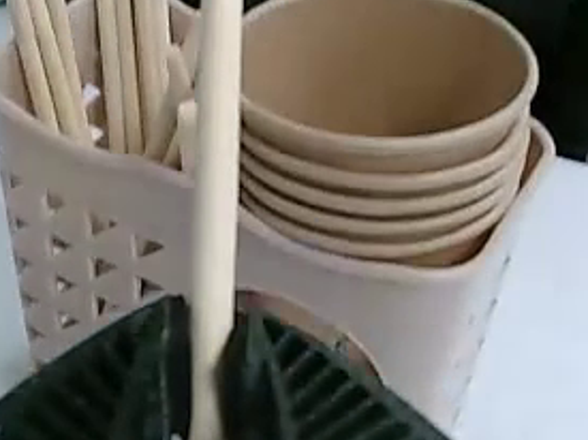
| more distant of point (430, 159) / point (334, 73) | point (334, 73) |
| the perforated cream plastic basket at (86, 240) depth (from camera) | 268 mm |
| point (84, 295) camera range | 290 mm |
| camera-to-point (120, 349) distance | 121 mm |
| extra camera distance point (499, 344) compared to point (430, 71) | 157 mm |
| point (407, 107) camera distance | 261 mm |
| spatial distance point (430, 71) to the perforated cream plastic basket at (86, 240) | 105 mm |
